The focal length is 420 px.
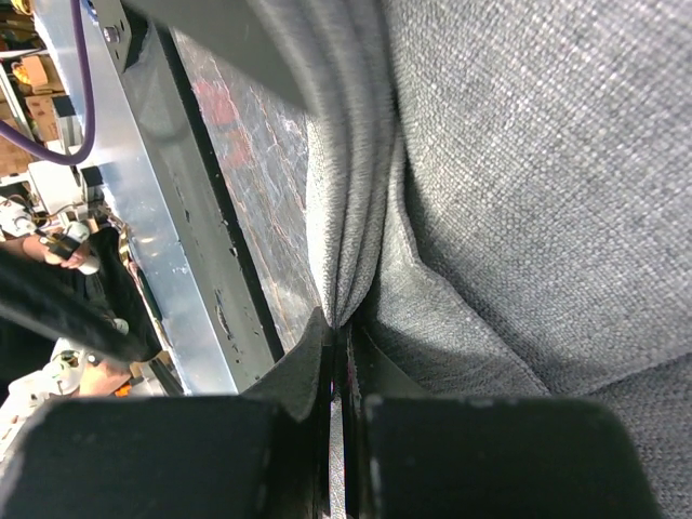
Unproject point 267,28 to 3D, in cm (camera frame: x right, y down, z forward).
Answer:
(-1.6, -4.9, 8.8)

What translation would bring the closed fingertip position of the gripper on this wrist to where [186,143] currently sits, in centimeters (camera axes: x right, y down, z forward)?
(-9.1, -9.0, 9.8)

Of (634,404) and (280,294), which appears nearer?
(634,404)

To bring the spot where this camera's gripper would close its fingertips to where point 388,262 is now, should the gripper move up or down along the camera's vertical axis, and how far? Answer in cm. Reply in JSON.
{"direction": "up", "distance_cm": 2.0}

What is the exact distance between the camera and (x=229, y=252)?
0.254 meters

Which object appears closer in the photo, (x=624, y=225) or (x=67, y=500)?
(x=67, y=500)

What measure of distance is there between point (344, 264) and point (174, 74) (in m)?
0.180

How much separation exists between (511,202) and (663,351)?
3.5cm

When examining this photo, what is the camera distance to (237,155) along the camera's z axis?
19.4cm

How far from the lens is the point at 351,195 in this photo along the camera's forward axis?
104mm

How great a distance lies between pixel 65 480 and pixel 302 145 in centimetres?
12.6

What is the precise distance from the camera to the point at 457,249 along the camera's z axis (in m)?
0.095

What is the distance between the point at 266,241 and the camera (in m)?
0.201

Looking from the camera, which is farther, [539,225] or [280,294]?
[280,294]

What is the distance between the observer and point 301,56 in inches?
3.56

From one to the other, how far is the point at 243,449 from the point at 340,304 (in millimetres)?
86

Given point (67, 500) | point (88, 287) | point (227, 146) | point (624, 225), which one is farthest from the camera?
point (88, 287)

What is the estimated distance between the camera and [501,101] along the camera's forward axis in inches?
3.01

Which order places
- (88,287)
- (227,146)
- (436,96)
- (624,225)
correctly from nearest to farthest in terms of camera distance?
(624,225), (436,96), (227,146), (88,287)

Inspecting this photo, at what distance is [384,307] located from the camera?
0.386 ft

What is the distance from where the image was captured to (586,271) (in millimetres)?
75

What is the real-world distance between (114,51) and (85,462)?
1.032 feet

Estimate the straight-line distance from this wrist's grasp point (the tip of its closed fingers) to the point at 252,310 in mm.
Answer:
123

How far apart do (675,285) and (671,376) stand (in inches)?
0.68

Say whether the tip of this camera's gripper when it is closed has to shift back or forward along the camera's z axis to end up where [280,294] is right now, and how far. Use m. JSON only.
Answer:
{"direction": "forward", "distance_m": 0.061}

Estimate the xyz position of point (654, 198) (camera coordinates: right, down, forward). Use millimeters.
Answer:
(47, -9, 63)

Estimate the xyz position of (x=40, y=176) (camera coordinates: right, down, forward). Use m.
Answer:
(-0.609, -0.168, 0.839)
